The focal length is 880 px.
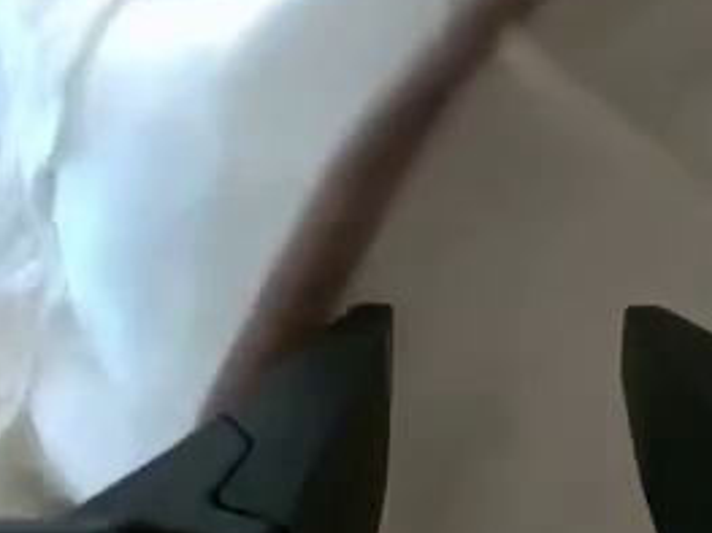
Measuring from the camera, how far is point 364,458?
86 mm

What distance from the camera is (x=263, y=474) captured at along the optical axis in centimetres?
6.6

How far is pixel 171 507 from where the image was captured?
0.06 metres

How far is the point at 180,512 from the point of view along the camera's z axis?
0.202ft

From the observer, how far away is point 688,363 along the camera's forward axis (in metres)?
0.09

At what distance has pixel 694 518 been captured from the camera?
0.275 feet

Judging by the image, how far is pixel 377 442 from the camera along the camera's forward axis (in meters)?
0.09
